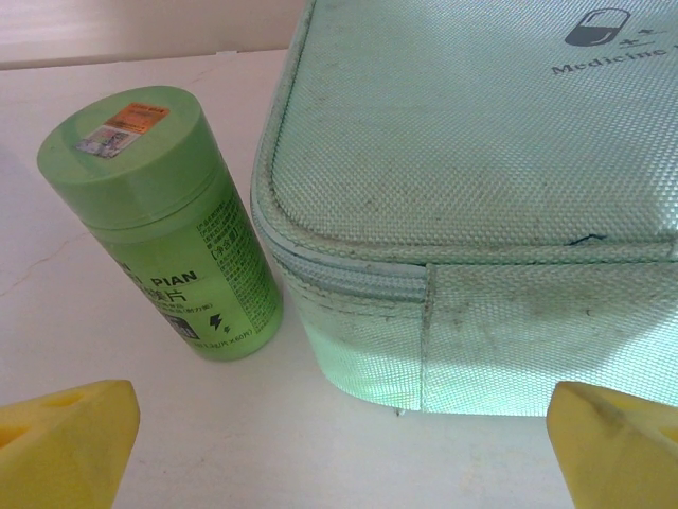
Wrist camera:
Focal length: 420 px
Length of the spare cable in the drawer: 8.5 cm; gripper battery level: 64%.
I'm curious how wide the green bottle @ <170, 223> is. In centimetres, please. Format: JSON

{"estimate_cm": 4.7}

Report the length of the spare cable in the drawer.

8.5 cm

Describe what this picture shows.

A green plastic bottle with a sticker on its lid stands on a pale surface beside a scuffed mint-green zippered medicine bag, with two yellow gripper fingers at the bottom edge.

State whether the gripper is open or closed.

Open

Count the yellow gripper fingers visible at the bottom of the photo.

Two

